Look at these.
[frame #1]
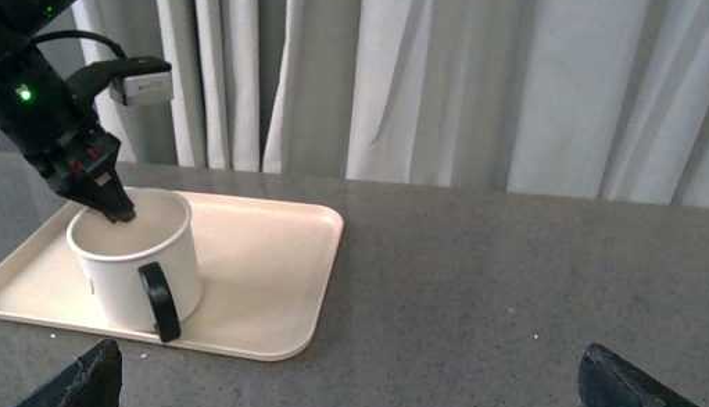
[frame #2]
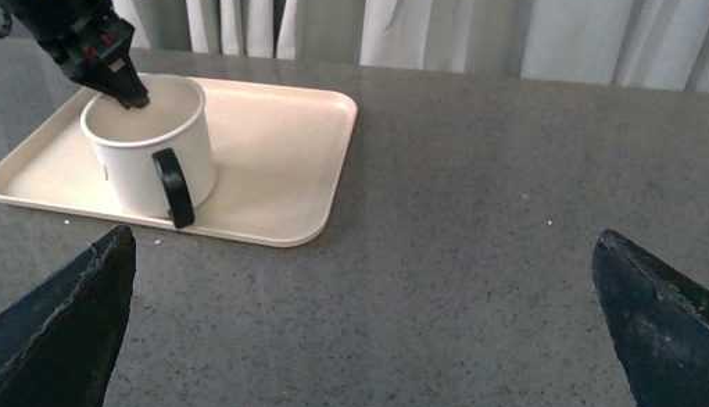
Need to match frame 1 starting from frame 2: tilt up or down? up
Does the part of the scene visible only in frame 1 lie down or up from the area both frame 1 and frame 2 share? up
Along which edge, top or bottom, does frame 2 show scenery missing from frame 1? bottom
